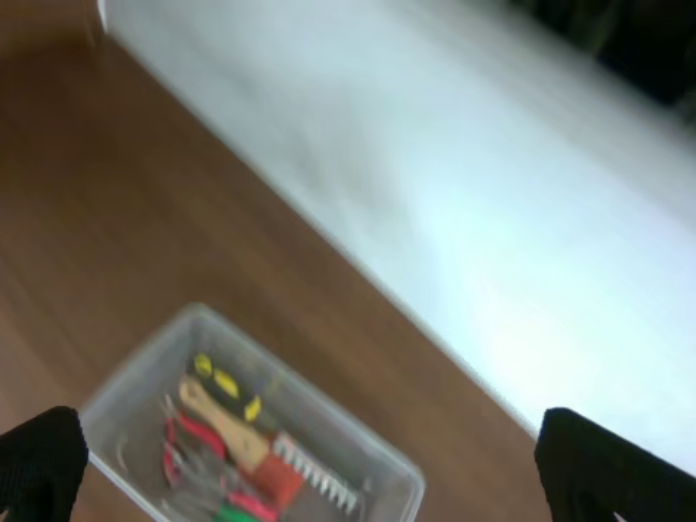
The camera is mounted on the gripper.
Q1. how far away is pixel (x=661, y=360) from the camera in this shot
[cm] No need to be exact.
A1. 49 centimeters

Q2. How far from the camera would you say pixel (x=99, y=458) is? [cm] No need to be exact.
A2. 47 centimeters

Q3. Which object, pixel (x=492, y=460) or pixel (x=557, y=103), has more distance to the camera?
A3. Pixel (x=492, y=460)

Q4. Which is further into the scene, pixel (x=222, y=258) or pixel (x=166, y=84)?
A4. Pixel (x=166, y=84)

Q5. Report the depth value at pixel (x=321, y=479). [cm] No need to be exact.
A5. 55 centimeters

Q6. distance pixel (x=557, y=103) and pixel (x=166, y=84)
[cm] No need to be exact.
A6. 69 centimeters

